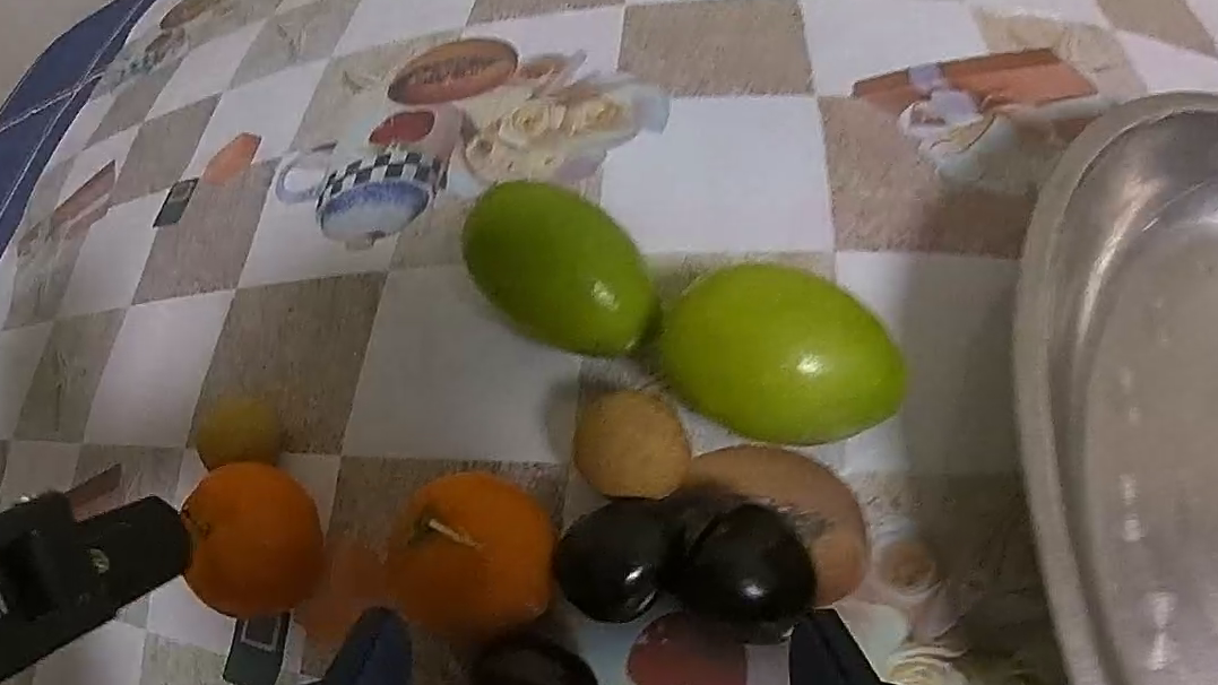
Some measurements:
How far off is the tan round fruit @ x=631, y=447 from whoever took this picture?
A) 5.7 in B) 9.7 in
A
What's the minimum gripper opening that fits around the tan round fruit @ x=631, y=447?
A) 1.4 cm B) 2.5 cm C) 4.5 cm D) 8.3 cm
B
